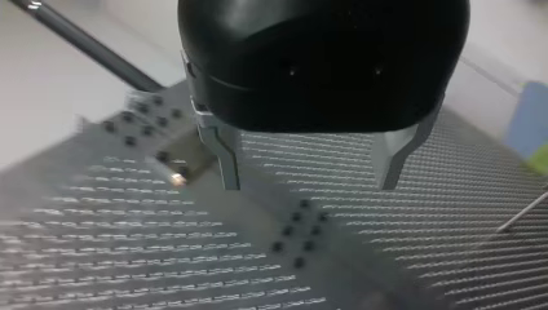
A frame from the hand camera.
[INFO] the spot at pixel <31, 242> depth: 32.5 cm.
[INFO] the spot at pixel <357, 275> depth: 46.6 cm.
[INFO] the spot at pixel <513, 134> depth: 125.6 cm.
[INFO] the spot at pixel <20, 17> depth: 160.3 cm.
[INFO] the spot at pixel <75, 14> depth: 179.2 cm.
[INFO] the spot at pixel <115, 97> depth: 153.7 cm.
